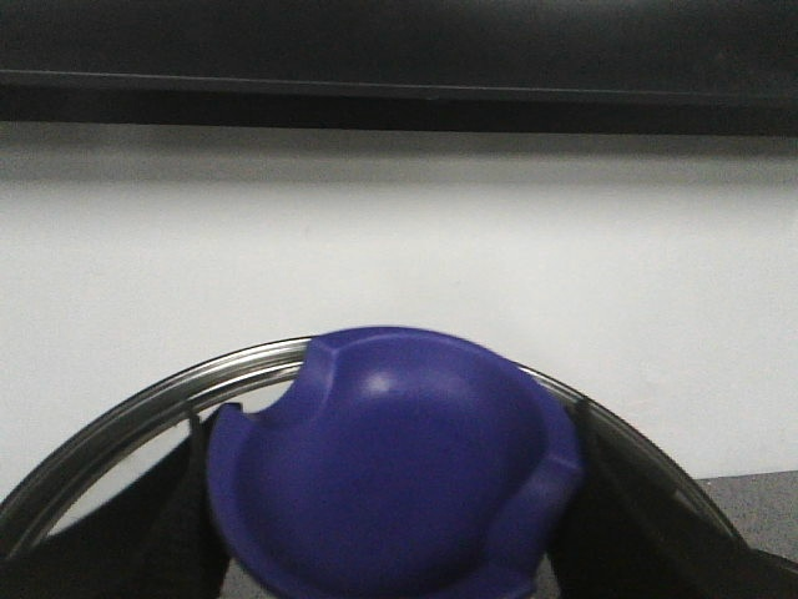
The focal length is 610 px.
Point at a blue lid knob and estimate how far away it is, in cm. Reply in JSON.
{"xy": [414, 468], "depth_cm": 10.9}
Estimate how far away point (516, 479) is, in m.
0.106
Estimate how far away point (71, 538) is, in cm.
7.1
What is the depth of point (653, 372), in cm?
47.6
